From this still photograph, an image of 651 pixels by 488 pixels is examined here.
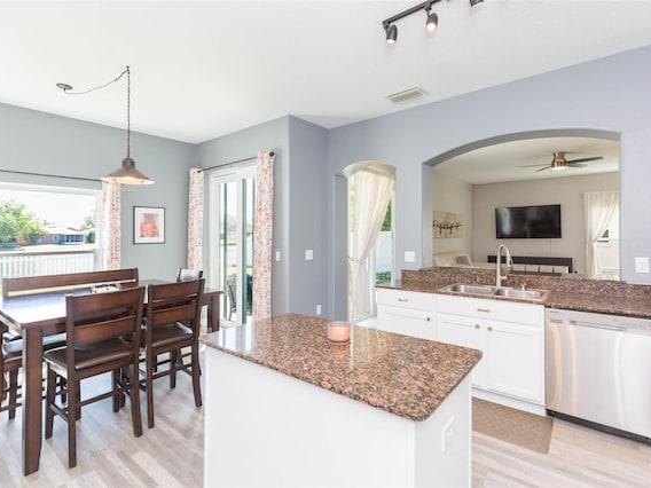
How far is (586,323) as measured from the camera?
2.31 m

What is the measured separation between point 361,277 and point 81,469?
142 inches

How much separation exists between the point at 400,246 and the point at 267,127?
212 cm

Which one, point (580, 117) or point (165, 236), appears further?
point (165, 236)

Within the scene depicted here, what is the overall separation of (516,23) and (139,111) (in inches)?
144

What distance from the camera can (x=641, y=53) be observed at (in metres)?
2.53

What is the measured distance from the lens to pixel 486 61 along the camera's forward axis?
271 cm

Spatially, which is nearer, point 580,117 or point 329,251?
point 580,117

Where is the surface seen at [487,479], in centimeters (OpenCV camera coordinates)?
(90, 130, 192)

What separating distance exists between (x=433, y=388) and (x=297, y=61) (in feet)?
8.38

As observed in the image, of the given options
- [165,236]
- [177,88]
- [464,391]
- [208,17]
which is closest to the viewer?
[464,391]

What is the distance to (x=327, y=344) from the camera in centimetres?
154

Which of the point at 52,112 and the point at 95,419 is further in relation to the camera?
the point at 52,112

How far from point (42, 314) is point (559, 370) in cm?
340

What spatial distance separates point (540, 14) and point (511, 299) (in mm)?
1899

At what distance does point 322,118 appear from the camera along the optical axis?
4.03 meters

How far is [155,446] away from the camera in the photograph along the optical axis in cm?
224

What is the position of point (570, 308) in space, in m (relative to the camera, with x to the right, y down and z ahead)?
(1.67, 0.44, 2.36)

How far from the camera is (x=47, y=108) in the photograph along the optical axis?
12.4 feet

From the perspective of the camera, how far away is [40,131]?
3.87m

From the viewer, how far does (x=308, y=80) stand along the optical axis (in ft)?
10.1

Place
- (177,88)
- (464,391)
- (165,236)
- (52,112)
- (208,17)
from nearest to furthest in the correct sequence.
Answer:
(464,391)
(208,17)
(177,88)
(52,112)
(165,236)

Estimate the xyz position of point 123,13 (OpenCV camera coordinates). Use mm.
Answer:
(-1226, -1402, 2146)
